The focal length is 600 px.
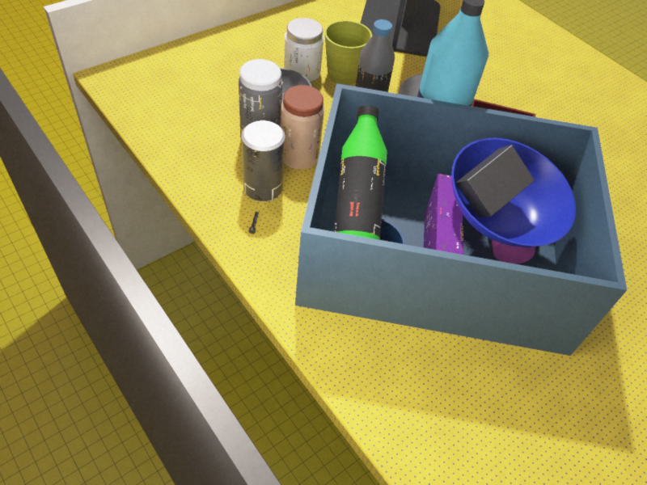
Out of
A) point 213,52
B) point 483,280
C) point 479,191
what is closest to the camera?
point 483,280

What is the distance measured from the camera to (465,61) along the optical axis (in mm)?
869

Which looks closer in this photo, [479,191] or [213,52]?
[479,191]

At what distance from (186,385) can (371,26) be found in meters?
1.032

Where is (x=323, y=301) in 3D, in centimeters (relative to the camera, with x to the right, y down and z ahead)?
(-0.1, 8.4, 85.5)

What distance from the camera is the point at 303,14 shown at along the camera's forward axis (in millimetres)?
1341

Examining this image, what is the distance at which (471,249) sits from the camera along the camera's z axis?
962mm

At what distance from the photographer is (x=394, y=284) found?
2.609 feet

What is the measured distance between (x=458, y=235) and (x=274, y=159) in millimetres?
298

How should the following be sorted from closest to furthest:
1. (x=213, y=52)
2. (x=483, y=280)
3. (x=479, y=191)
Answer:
(x=483, y=280)
(x=479, y=191)
(x=213, y=52)

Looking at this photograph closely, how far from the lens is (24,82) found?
6.973ft

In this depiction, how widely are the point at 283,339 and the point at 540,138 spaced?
1.638 feet

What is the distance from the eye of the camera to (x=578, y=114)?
1.200 m

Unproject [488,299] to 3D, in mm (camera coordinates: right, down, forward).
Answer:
(214, 74, 787)

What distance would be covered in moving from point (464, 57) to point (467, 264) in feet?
1.053

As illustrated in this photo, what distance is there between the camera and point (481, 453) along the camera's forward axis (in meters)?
0.763

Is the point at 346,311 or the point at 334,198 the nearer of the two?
the point at 346,311

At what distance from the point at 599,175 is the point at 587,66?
0.570 m

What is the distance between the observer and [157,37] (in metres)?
1.215

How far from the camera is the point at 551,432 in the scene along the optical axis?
0.788 metres

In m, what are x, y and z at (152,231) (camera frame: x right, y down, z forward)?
(-0.457, -0.029, 1.612)

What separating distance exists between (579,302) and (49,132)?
1.780 metres
